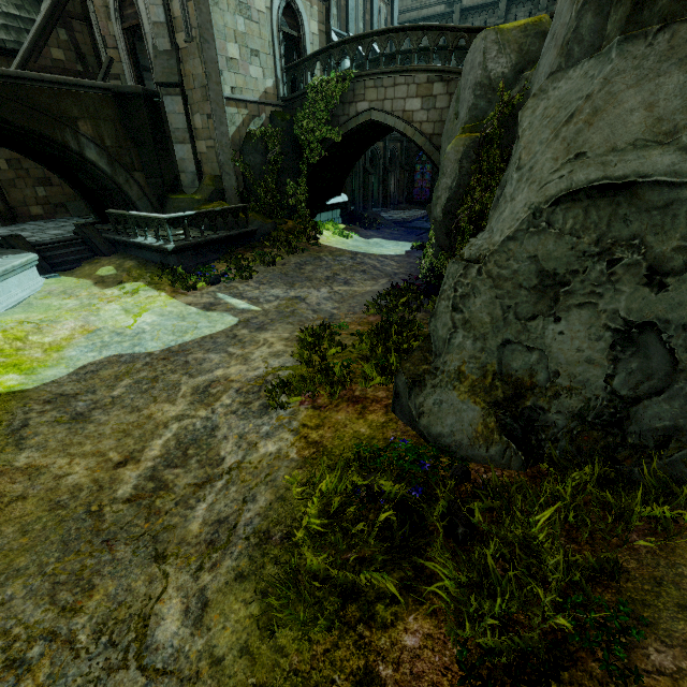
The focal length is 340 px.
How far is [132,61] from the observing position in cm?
1498

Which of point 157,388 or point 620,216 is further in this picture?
point 157,388

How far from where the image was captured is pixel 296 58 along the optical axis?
16.3 metres

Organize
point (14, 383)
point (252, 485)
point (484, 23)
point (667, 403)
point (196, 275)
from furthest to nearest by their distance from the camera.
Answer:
point (484, 23)
point (196, 275)
point (14, 383)
point (252, 485)
point (667, 403)

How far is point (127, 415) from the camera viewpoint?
6031 mm

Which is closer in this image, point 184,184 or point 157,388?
point 157,388

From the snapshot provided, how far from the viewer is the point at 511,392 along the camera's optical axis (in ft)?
13.4

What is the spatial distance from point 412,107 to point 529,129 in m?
10.8

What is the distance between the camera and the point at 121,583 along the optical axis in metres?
3.78

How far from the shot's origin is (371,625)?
112 inches

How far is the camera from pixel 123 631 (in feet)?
11.1

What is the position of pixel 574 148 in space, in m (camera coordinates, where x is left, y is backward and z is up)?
(-2.46, -3.65, 2.07)

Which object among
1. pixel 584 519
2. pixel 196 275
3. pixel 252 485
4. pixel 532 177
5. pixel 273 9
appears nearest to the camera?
pixel 584 519

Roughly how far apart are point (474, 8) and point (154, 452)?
37957 mm

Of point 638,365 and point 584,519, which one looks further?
point 638,365

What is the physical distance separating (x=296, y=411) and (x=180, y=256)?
905cm

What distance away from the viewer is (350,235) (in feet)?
58.0

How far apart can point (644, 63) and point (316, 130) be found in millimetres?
14368

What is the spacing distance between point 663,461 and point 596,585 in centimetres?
126

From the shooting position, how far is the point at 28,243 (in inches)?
468

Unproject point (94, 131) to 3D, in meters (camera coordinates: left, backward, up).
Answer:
(8.92, -12.34, 7.61)

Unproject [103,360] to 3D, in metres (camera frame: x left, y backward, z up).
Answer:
(5.19, -7.44, -0.36)

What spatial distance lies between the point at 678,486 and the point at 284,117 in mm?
17967
